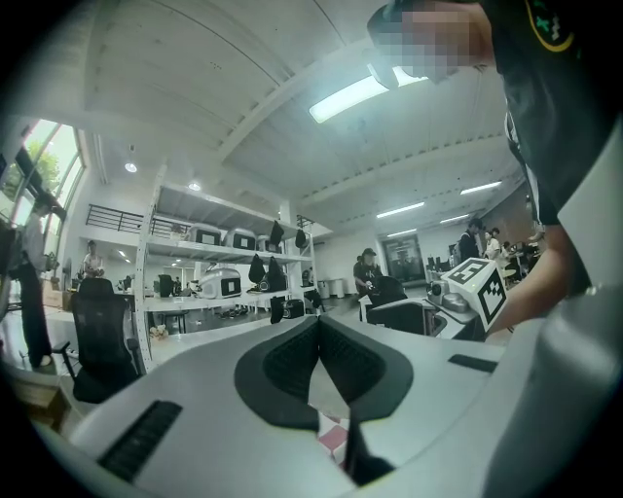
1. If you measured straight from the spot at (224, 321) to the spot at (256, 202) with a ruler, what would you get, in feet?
Approximately 9.5ft.
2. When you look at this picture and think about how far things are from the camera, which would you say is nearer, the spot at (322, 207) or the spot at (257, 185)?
The spot at (257, 185).
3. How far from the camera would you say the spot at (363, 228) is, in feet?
Approximately 17.3ft.
